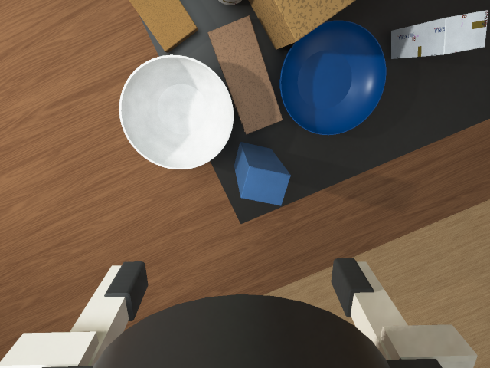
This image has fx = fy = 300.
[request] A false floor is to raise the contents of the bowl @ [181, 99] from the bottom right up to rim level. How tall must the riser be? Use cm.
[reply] 6.8
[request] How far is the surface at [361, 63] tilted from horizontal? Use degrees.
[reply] 34
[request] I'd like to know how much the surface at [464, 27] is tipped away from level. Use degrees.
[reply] 0
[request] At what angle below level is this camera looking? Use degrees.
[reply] 69
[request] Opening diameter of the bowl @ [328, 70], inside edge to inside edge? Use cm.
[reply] 15.1
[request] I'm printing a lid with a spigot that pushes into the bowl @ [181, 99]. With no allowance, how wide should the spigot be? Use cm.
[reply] 14.3
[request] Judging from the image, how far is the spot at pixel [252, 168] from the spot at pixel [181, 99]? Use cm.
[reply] 17.8
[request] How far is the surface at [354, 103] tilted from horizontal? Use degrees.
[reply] 35
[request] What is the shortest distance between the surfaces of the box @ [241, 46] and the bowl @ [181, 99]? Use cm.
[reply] 1.8
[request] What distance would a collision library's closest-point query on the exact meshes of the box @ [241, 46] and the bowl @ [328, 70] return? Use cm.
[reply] 0.9
